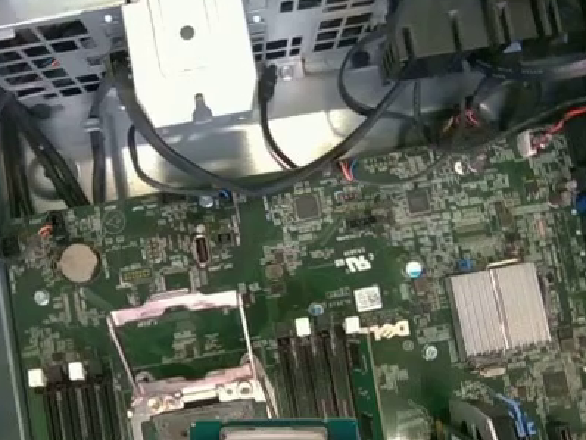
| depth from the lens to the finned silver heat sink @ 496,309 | 12 in. |
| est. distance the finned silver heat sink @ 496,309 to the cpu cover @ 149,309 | 7 in. |
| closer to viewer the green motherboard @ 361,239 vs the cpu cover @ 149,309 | The cpu cover. |
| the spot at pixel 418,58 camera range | 10 in. |
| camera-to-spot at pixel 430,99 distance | 13 in. |
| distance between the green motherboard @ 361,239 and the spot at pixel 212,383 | 4 in. |
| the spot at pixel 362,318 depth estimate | 12 in. |
